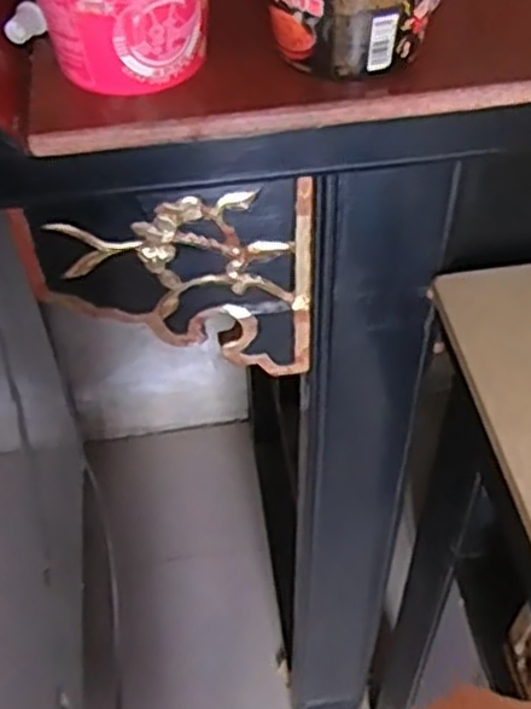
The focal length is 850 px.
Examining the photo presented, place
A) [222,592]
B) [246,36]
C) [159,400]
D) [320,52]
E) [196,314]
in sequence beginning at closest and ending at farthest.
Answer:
[320,52]
[246,36]
[196,314]
[222,592]
[159,400]

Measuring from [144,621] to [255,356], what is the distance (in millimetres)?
830

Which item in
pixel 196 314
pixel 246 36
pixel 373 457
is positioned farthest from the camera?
pixel 373 457

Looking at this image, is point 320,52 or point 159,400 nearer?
point 320,52

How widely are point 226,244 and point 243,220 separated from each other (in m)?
0.022

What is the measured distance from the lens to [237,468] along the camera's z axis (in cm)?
148.7

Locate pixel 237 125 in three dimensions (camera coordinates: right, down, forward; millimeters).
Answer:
(-14, -113, 409)

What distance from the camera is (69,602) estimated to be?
1254 millimetres

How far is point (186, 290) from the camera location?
557mm

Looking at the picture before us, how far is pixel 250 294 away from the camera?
0.569 m

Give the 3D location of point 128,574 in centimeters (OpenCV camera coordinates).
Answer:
(-21.7, 34.5, 138.0)

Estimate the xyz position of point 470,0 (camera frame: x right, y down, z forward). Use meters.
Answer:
(0.205, -0.353, 0.823)

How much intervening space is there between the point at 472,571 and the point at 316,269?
0.286 metres

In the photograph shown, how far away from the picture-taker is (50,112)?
477 mm

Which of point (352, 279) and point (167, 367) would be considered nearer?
point (352, 279)

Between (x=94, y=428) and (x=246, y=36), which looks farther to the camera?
(x=94, y=428)

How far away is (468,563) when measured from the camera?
0.679 m

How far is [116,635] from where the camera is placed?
4.309 ft

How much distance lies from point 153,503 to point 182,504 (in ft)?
0.163

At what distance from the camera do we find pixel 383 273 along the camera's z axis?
552mm

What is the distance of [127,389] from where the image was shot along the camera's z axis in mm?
1444

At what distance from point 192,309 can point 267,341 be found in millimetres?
66

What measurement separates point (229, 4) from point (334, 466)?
519mm
